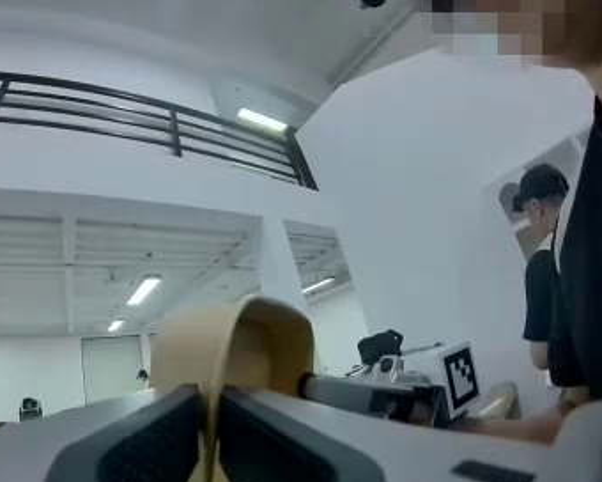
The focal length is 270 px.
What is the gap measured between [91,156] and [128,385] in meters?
4.943

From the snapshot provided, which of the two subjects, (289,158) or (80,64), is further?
(289,158)

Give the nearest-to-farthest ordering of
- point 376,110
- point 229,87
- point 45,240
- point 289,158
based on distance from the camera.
point 45,240 < point 376,110 < point 289,158 < point 229,87

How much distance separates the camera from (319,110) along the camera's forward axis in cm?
301.7

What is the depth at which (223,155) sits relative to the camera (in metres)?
2.434

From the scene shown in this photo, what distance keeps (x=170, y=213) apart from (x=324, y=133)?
1979 millimetres

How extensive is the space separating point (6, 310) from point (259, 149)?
445.7cm

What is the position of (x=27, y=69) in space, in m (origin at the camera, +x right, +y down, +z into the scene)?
(-2.230, -1.665, 1.344)

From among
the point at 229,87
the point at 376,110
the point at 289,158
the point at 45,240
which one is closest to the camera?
the point at 45,240

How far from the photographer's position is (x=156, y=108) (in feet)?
6.978

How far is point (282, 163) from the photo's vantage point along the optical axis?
10.075 feet

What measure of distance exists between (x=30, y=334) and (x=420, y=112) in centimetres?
658.3

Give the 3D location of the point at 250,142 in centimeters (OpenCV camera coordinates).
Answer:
(-50.3, -107.8, 283.7)

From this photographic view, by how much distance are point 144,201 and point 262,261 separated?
41.28 inches

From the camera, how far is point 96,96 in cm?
169.1

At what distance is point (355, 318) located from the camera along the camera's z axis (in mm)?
4606

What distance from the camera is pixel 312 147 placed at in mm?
3081

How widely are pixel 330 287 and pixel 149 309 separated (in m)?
3.328

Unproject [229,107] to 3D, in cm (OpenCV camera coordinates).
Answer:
(-116.4, -245.8, 453.5)

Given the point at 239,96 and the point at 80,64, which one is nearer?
the point at 80,64

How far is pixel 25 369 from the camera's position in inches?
109.57

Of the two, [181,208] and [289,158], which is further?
[289,158]

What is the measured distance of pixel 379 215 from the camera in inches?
98.61
